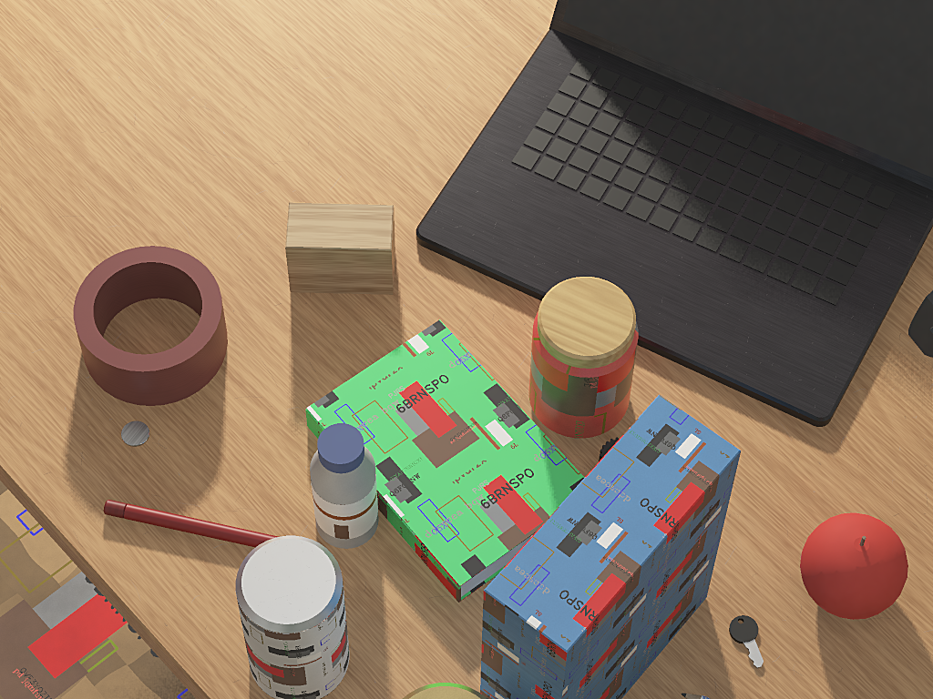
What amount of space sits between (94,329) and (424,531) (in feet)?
0.891

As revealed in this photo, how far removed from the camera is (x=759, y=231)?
1.666m

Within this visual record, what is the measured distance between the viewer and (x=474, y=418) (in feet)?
5.146

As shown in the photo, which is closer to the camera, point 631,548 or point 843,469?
point 631,548

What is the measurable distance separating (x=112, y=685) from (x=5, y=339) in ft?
2.764

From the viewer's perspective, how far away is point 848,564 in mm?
1473

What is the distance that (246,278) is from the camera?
5.434ft

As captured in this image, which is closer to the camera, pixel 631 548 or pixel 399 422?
pixel 631 548

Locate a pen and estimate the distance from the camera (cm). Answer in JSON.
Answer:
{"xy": [185, 523], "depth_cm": 154.2}

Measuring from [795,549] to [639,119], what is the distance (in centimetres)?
36.5

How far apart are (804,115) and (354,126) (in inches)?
13.32

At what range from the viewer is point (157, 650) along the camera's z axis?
4.995 ft

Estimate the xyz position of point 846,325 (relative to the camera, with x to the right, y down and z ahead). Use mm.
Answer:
(272, -17, 1625)

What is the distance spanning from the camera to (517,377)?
1615mm

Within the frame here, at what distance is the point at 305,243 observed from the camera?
1.600 m

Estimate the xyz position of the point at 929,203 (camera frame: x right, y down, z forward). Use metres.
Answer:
(0.342, -0.108, 1.680)

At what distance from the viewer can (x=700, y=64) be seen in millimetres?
1722

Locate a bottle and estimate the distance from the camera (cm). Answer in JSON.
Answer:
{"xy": [343, 487], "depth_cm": 147.4}
